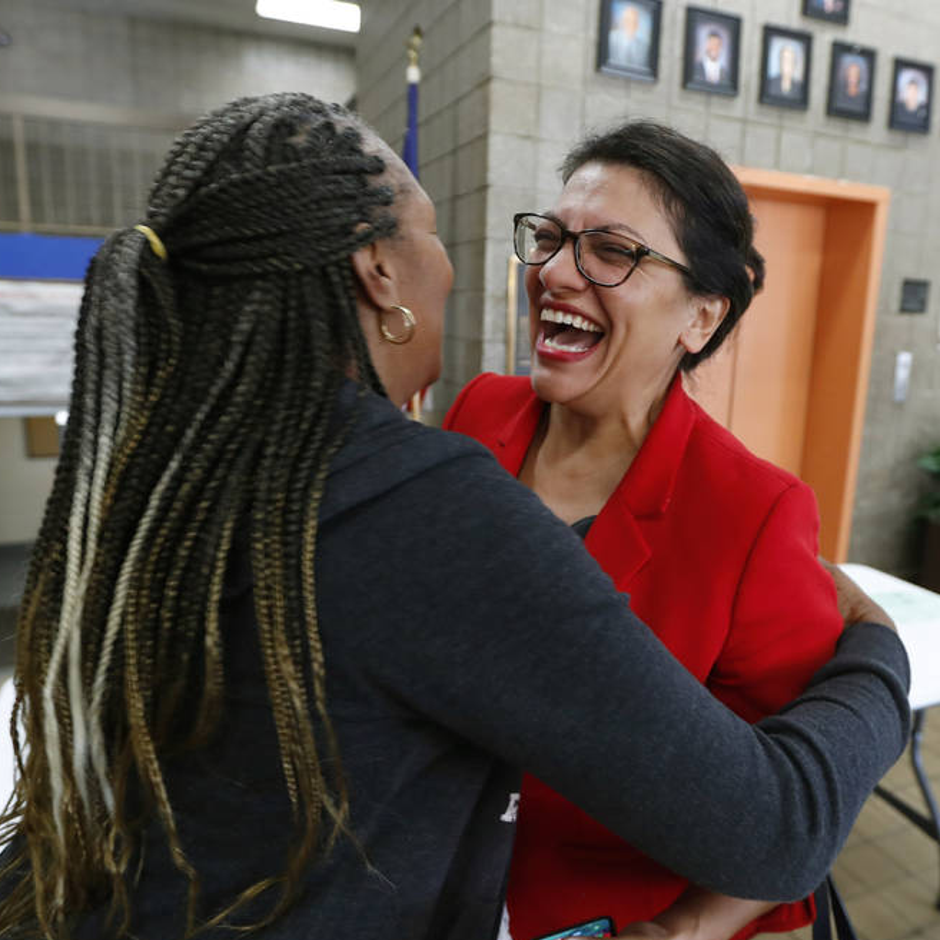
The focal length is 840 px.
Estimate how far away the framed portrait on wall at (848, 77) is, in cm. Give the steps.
Edge pixels: (854, 44), (848, 120)
Actual span ≈ 36.3 cm
Span in pixels = √((854 - 848)² + (120 - 44)²) = 76 px
Depth = focal length × actual span / span in pixels = 840 × 36.3 / 76 = 401.2 cm
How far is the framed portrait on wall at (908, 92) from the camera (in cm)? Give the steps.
Edge pixels: (914, 60), (908, 133)
Actual span ≈ 36.7 cm
Span in pixels = √((914 - 908)² + (133 - 60)²) = 73 px
Depth = focal length × actual span / span in pixels = 840 × 36.7 / 73 = 422.3 cm
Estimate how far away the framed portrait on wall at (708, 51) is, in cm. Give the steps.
Edge pixels: (713, 10), (710, 94)
Actual span ≈ 36.9 cm
Span in pixels = √((713 - 710)² + (94 - 10)²) = 84 px
Depth = focal length × actual span / span in pixels = 840 × 36.9 / 84 = 369.0 cm
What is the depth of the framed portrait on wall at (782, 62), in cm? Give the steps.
Edge pixels: (788, 28), (783, 109)
Actual span ≈ 37.0 cm
Span in pixels = √((788 - 783)² + (109 - 28)²) = 81 px
Depth = focal length × actual span / span in pixels = 840 × 37.0 / 81 = 383.7 cm
